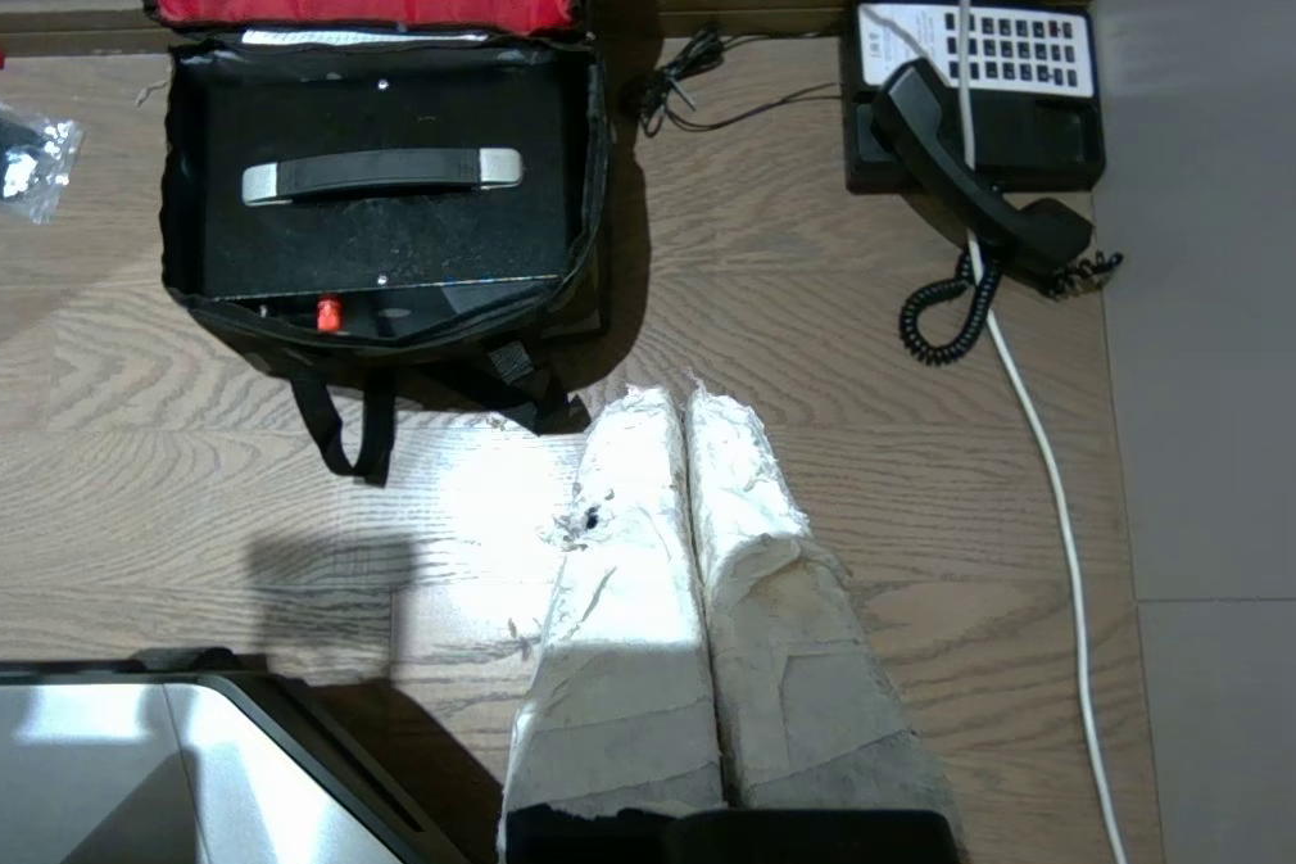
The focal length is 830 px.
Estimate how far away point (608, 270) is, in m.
0.683
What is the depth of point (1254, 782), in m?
0.549
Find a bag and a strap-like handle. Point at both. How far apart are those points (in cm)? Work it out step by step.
Bag: pixel (418, 132), depth ≈ 59.4 cm
Strap-like handle: pixel (311, 389), depth ≈ 59.6 cm
Gap in the image plane ≈ 20.1 cm
Depth gap = 59.6 − 59.4 = 0.2 cm
Total distance = √(gap in the image plane² + depth gap²) = √(20.1² + 0.2²) = 20.1 cm
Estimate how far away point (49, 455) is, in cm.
71.9
